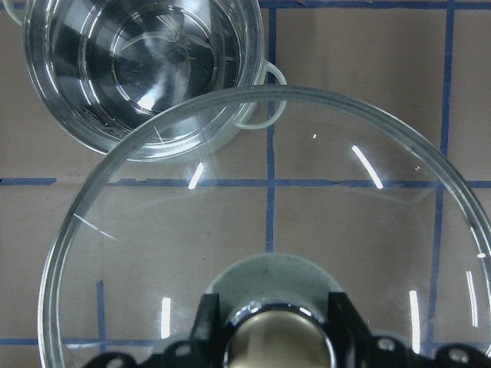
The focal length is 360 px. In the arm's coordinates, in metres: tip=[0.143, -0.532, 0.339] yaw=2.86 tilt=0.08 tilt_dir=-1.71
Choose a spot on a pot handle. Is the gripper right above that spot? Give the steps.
Pot handle: at (270, 68)
Going straight down, the gripper lands at: (273, 312)
Gap right in the image ≈ 0.012 m
Gap up in the image ≈ 0.169 m
Image right, in the arm's axes = (cos(yaw), sin(yaw)) = (cos(2.86), sin(2.86)) = (-0.961, 0.278)
Image up, in the arm's axes = (-sin(yaw), cos(yaw)) = (-0.278, -0.961)
Move = gap right * image right + gap up * image up = 0.012 * (-0.961, 0.278) + 0.169 * (-0.278, -0.961) = (-0.059, -0.159) m
Target = tip + move = (0.143, -0.532) + (-0.059, -0.159) = (0.084, -0.691) m
Length of the move = sqrt((-0.059)^2 + (-0.159)^2) = 0.170 m
Lined up (within 0.02 m)? 0.170 >= 0.02, so no
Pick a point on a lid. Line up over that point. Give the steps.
Lid: at (338, 187)
Going straight down, the gripper lands at: (273, 312)
Gap right in the image ≈ 0.110 m
Gap up in the image ≈ 0.039 m
Image right, in the arm's axes = (cos(yaw), sin(yaw)) = (cos(2.86), sin(2.86)) = (-0.961, 0.278)
Image up, in the arm's axes = (-sin(yaw), cos(yaw)) = (-0.278, -0.961)
Move = gap right * image right + gap up * image up = 0.110 * (-0.961, 0.278) + 0.039 * (-0.278, -0.961) = (-0.117, -0.007) m
Target = tip + move = (0.143, -0.532) + (-0.117, -0.007) = (0.026, -0.539) m
Length of the move = sqrt((-0.117)^2 + (-0.007)^2) = 0.117 m
Lined up already (within 0.02 m)? 0.117 >= 0.02, so no
